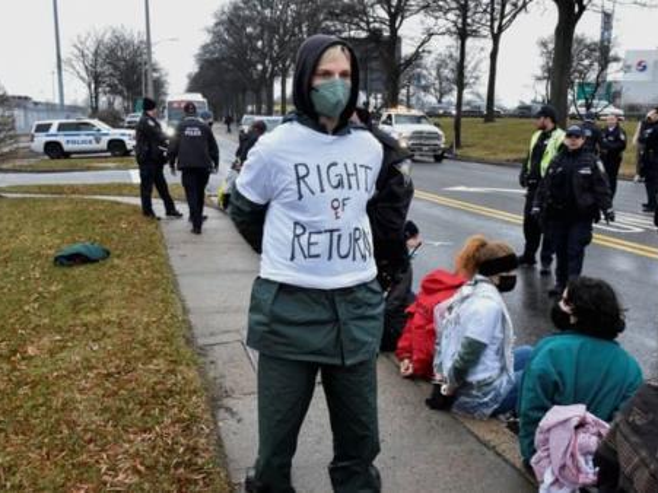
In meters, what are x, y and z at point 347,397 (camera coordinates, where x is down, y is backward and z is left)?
(0.55, -2.71, -0.07)

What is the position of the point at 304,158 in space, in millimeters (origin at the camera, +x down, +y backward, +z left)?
(-300, -2511, 84)

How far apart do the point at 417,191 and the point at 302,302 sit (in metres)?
14.3

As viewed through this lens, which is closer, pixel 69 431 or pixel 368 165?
pixel 368 165

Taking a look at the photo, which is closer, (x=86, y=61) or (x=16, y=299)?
(x=16, y=299)

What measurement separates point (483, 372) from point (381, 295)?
1473mm

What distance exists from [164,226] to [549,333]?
21.2 ft

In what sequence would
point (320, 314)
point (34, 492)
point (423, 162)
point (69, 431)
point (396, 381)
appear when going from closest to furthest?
1. point (320, 314)
2. point (34, 492)
3. point (69, 431)
4. point (396, 381)
5. point (423, 162)

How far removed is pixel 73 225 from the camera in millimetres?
10556

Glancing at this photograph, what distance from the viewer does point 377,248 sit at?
2.87 meters

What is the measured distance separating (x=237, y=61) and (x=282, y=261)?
247ft

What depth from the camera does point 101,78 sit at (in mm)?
64826

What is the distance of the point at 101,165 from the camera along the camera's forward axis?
83.5ft

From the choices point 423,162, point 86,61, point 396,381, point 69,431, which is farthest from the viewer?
point 86,61

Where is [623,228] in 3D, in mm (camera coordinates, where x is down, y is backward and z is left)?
(-278, -11177, -4489)

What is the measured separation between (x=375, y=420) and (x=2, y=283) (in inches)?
219

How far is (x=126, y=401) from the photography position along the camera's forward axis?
4144 mm

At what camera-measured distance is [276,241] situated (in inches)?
101

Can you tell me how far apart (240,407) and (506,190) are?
14.1 meters

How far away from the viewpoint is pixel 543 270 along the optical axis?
827cm

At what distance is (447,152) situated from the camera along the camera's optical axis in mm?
32466

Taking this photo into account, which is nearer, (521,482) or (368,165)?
(368,165)

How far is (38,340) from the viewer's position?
533cm
